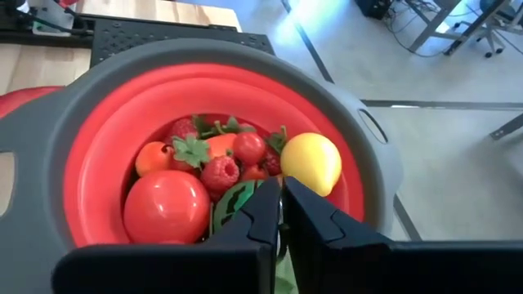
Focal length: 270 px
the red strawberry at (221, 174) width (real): 2.5 cm.
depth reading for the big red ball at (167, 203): 15.8 cm.
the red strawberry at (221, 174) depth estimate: 17.3 cm.
